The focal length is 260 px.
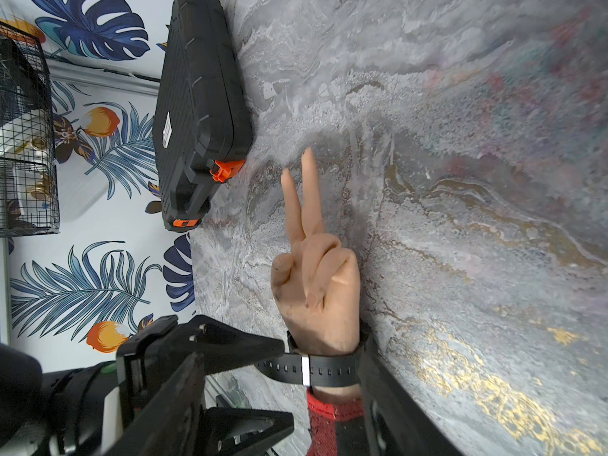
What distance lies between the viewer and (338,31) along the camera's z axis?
24.2 centimetres

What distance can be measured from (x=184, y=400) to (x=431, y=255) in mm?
174

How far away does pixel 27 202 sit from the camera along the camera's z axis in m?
0.461

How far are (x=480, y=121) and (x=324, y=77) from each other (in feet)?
0.495

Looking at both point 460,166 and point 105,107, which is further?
point 105,107

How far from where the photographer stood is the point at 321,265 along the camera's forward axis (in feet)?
0.659

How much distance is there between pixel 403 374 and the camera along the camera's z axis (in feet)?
0.705

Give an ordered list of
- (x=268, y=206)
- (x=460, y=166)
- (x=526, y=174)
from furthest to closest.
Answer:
(x=268, y=206) → (x=460, y=166) → (x=526, y=174)

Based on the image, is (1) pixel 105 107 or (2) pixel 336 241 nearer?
(2) pixel 336 241

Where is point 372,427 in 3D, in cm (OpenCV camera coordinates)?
(2.1, 5.9, 8.6)

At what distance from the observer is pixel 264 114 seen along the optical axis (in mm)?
348

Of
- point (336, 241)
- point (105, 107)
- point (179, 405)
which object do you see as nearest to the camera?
point (179, 405)

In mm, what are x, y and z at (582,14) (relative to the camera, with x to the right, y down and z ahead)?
(131, -94, 132)

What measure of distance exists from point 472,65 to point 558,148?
0.065 meters

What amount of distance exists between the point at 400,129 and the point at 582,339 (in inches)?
5.95

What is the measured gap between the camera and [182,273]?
0.727m

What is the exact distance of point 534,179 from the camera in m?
0.148

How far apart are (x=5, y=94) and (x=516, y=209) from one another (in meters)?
0.769

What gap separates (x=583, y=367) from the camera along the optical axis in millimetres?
140

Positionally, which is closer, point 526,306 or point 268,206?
point 526,306

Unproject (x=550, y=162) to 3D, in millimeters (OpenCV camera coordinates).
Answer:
(126, -32, 143)

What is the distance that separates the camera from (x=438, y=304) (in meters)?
0.191

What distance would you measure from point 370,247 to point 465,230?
0.074m
